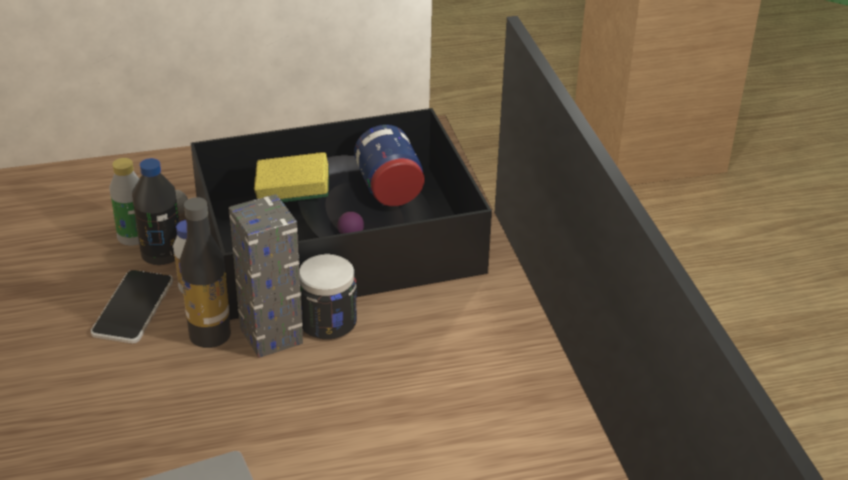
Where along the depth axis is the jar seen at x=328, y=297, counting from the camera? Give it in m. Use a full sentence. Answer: Measured from the camera, the jar seen at x=328, y=297 is 1.8 m away.
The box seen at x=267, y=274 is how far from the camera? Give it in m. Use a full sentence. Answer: The box seen at x=267, y=274 sits 1.7 m from the camera.
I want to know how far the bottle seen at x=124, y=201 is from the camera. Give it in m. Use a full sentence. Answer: The bottle seen at x=124, y=201 is at a depth of 2.0 m.
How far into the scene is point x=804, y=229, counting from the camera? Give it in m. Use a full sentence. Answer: From the viewpoint of this photo, point x=804, y=229 is 3.3 m away.
